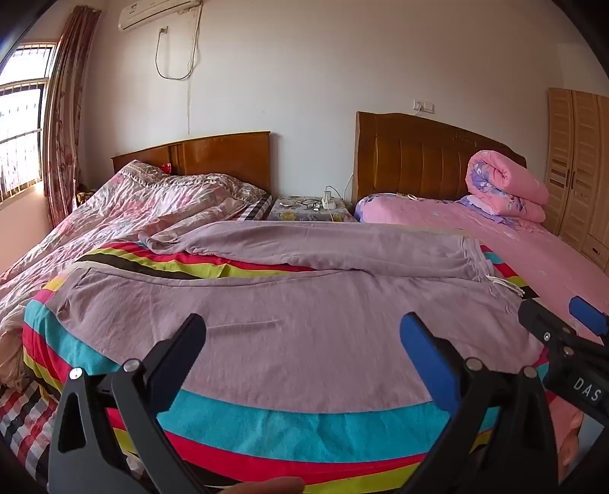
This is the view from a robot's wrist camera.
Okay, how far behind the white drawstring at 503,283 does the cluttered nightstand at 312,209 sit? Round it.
1.1m.
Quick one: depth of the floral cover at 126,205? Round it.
1.3m.
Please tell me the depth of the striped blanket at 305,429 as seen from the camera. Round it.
0.2m.
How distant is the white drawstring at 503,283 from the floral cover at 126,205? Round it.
1.9m.
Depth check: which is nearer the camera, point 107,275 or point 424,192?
Point 107,275.
